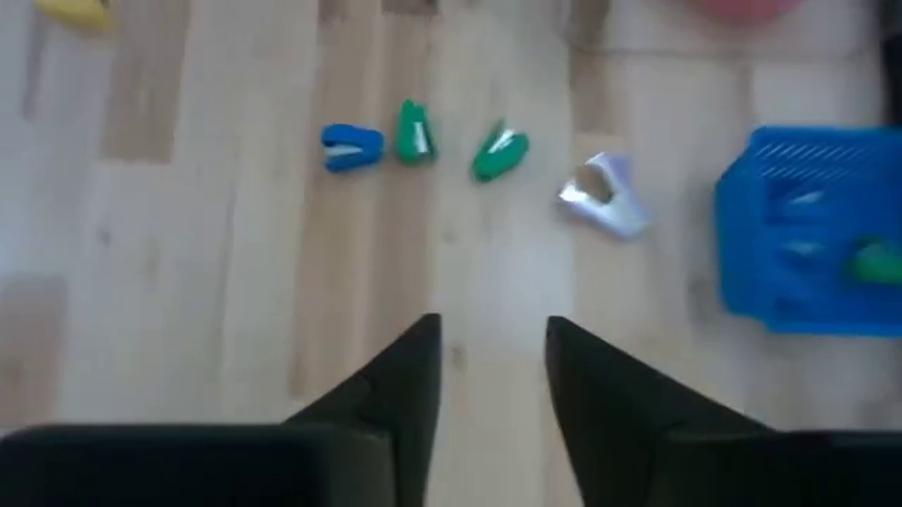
- Which way to the blue bin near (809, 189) from the tool tip, left or right? Tell me briefly.
- right
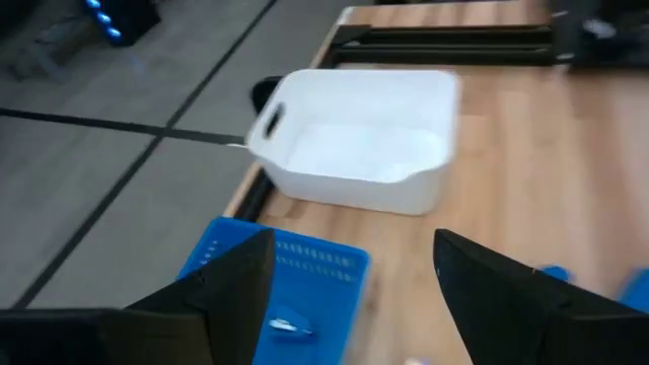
- Which way to the blue basket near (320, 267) from the tool tip, left or right? Tell me briefly.
- left
